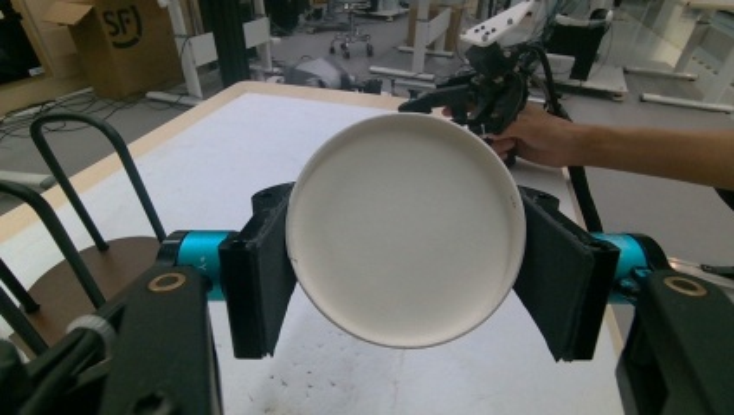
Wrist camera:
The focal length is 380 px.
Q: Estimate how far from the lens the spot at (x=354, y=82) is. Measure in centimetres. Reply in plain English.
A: The distance between the lens and the spot at (x=354, y=82) is 211.8 centimetres.
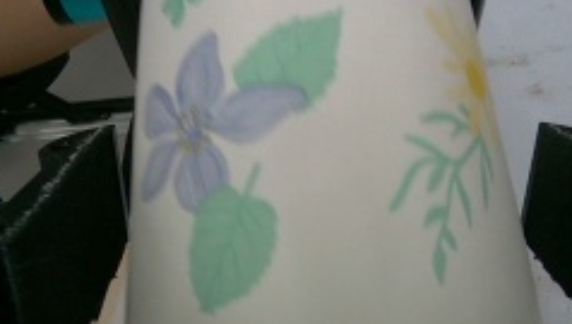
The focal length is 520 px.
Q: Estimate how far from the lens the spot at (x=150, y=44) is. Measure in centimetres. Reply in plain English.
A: The distance between the lens and the spot at (x=150, y=44) is 8.0 centimetres.
